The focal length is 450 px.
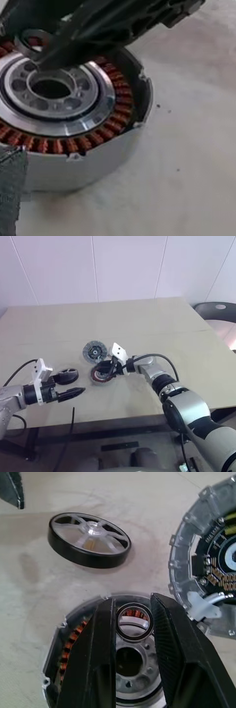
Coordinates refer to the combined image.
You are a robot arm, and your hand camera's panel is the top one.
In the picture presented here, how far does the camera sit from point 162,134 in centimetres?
22.6

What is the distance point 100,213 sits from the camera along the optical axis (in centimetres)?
18.8

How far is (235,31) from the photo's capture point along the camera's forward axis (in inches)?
12.20

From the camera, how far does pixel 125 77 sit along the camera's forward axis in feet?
0.719

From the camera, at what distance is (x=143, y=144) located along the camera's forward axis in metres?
0.220

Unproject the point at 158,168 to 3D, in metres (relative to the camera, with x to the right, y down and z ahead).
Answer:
(0.019, 0.024, 0.211)

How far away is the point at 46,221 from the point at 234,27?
20.1cm

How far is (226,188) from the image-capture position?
20.9cm

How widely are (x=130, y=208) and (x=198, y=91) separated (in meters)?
0.092

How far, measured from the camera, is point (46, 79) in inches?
7.89

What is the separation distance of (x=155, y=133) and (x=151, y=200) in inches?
1.61

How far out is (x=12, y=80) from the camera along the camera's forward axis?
0.197 m

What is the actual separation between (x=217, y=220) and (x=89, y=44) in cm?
9.4

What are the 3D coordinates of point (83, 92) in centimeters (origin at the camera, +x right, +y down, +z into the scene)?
(-1.5, -1.2, 20.0)
